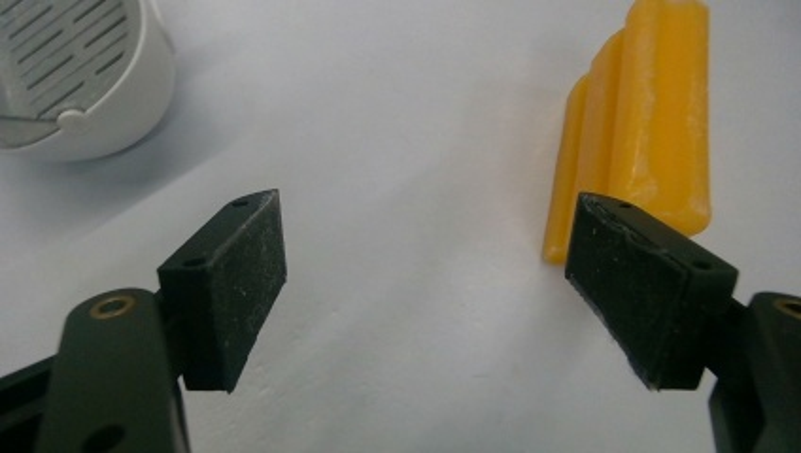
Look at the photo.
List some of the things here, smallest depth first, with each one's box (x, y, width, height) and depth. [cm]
- yellow plastic object: [542, 0, 168, 262]; 14.6 cm
- white slotted container: [0, 0, 176, 160]; 16.9 cm

